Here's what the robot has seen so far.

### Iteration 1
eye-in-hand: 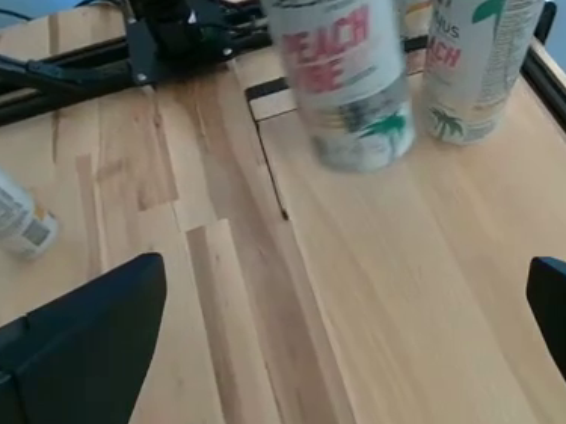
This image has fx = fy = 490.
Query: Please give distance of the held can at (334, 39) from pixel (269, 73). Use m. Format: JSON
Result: {"answer_m": 0.407}
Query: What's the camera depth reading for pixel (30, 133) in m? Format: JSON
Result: {"answer_m": 0.597}
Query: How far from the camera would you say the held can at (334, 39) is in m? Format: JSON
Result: {"answer_m": 0.197}

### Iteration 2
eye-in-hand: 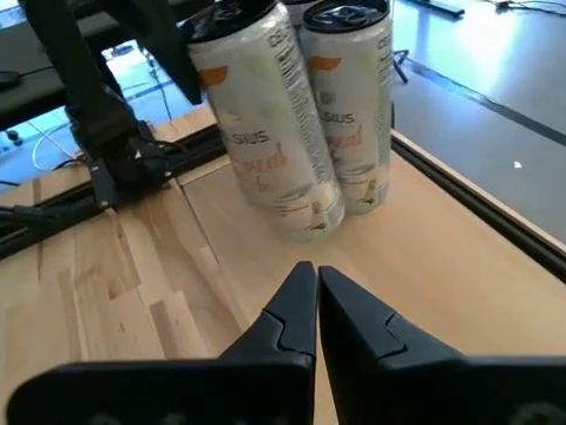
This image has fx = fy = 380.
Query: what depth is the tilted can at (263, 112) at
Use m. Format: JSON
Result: {"answer_m": 0.204}
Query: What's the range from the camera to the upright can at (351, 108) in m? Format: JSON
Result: {"answer_m": 0.247}
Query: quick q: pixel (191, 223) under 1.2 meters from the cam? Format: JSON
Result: {"answer": true}
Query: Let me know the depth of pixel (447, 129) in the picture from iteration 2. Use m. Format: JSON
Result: {"answer_m": 1.943}
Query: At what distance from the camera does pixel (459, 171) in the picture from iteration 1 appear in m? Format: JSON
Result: {"answer_m": 0.323}

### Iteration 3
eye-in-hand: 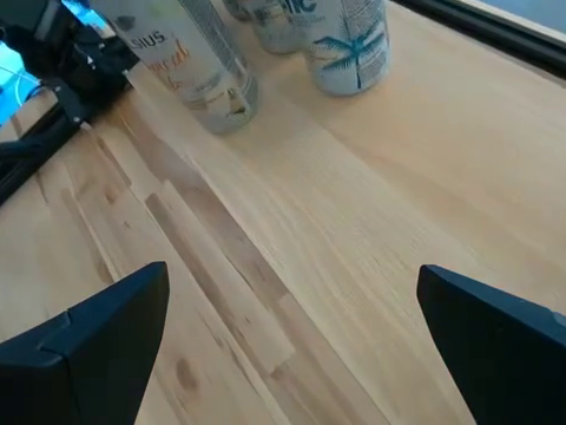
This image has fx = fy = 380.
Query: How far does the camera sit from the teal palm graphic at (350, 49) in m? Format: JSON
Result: {"answer_m": 0.230}

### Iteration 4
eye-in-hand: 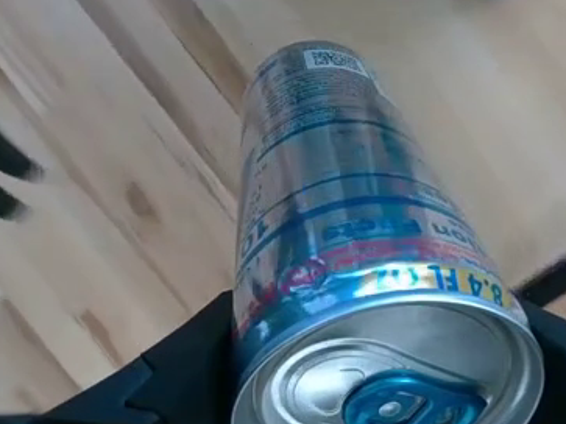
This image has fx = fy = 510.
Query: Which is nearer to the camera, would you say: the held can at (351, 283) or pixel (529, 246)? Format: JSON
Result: {"answer": "held can at (351, 283)"}
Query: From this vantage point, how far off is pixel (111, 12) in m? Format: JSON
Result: {"answer_m": 0.414}
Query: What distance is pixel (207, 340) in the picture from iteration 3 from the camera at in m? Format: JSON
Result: {"answer_m": 0.398}

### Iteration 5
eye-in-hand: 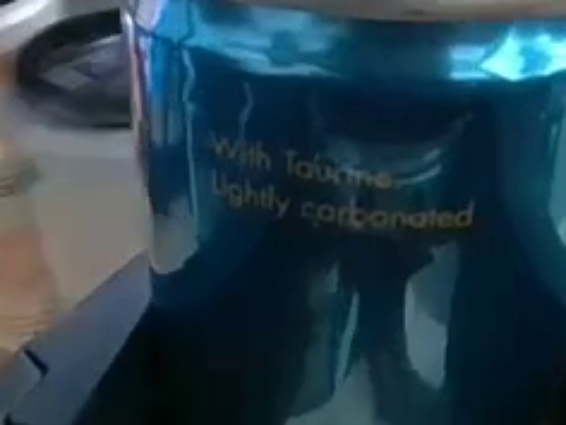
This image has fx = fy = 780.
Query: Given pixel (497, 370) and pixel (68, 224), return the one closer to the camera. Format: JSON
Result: {"answer": "pixel (497, 370)"}

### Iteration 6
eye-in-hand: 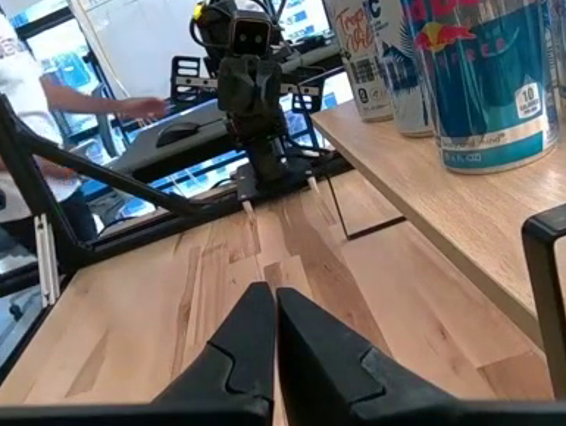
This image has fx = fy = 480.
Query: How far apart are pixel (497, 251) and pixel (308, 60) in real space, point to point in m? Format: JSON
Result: {"answer_m": 1.020}
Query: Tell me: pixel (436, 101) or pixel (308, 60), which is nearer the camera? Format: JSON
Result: {"answer": "pixel (436, 101)"}
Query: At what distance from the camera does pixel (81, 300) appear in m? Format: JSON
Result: {"answer_m": 0.651}
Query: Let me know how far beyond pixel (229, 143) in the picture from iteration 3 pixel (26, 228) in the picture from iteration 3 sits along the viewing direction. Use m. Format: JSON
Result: {"answer_m": 0.274}
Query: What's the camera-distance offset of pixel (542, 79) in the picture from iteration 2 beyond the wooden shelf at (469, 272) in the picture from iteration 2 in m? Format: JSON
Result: {"answer_m": 1.812}
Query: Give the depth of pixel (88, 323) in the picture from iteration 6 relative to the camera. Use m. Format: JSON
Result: {"answer_m": 0.573}
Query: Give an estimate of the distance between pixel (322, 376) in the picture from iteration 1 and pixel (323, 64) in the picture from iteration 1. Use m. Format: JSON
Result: {"answer_m": 0.292}
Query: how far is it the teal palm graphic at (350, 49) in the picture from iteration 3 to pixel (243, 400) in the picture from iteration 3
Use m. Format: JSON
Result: {"answer_m": 0.317}
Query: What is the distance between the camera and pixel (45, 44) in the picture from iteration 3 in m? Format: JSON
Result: {"answer_m": 0.492}
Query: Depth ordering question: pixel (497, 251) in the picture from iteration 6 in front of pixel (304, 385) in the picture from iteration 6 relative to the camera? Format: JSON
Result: {"answer": false}
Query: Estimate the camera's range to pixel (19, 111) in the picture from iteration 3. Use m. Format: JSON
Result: {"answer_m": 0.698}
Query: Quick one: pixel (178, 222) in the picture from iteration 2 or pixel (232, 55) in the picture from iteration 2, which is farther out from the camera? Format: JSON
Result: {"answer": "pixel (178, 222) in the picture from iteration 2"}
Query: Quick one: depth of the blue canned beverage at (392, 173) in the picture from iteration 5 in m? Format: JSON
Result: {"answer_m": 0.064}
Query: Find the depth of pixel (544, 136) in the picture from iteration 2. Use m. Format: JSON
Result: {"answer_m": 1.770}
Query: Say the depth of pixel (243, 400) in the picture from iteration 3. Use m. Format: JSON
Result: {"answer_m": 0.362}
